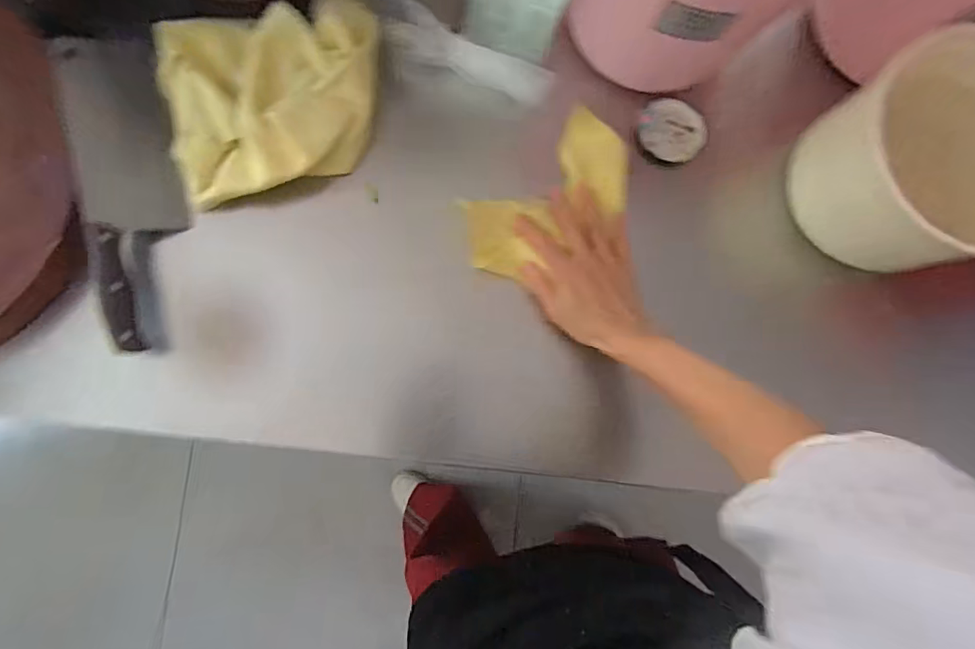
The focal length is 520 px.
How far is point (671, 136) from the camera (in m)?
0.550
